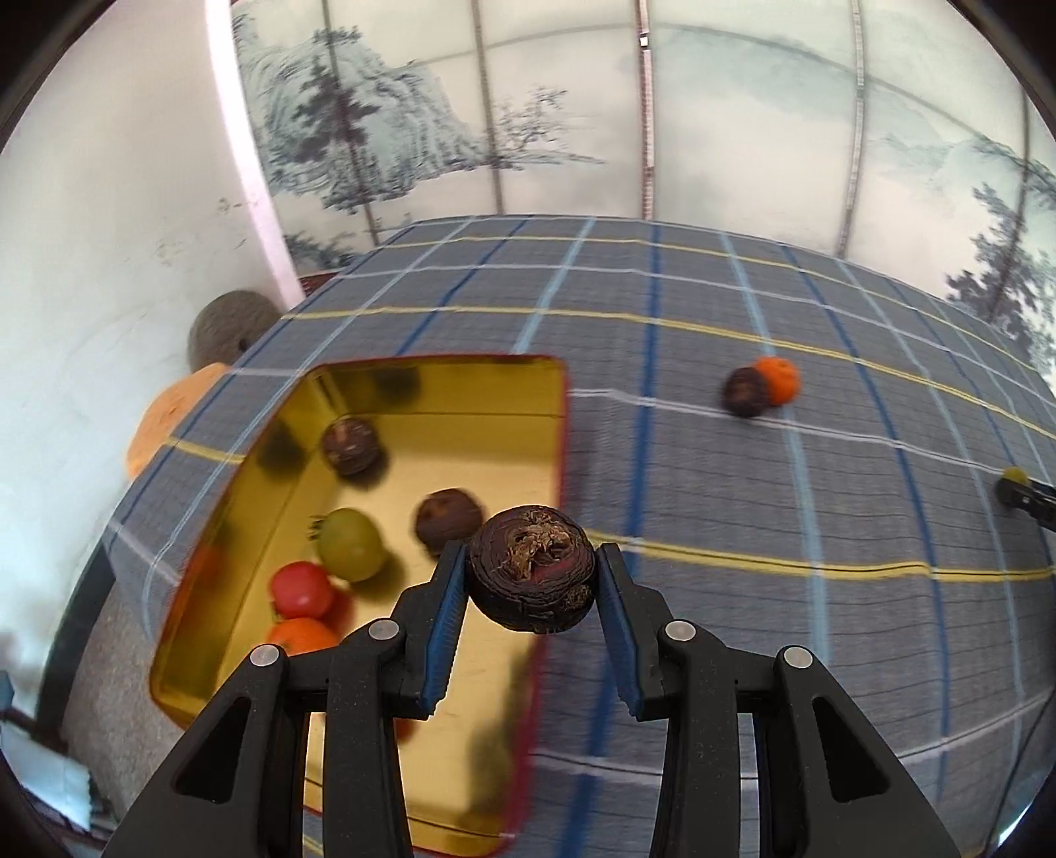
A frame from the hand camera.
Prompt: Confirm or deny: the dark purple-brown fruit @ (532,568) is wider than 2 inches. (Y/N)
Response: N.

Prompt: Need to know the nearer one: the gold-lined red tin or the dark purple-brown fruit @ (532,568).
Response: The dark purple-brown fruit.

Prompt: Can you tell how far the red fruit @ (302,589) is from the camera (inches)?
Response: 6 inches.

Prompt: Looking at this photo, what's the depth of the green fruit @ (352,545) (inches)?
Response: 7 inches.

